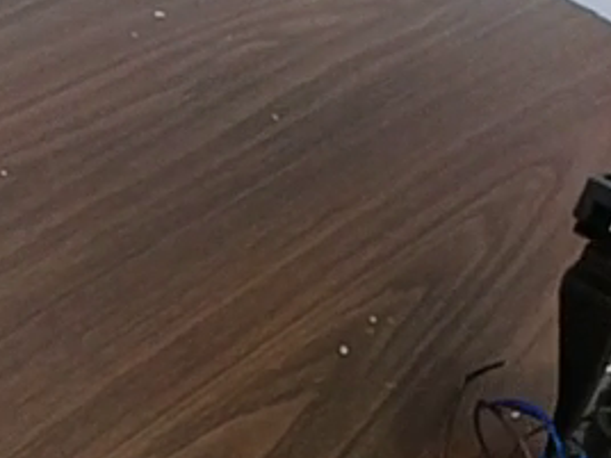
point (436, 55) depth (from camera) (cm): 51
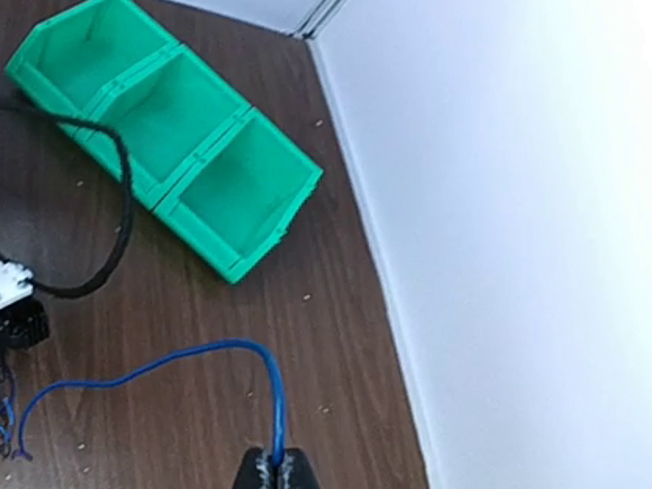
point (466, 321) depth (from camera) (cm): 67
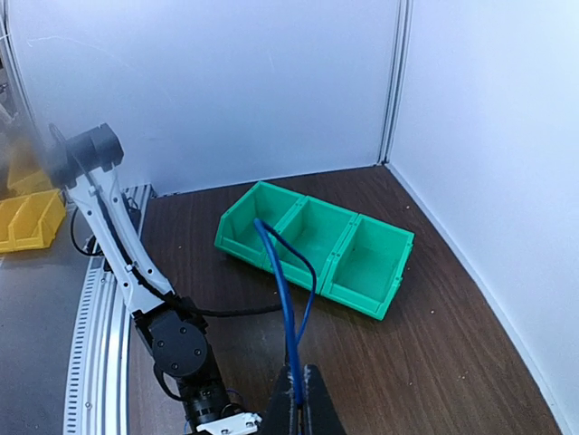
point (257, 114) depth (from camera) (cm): 78
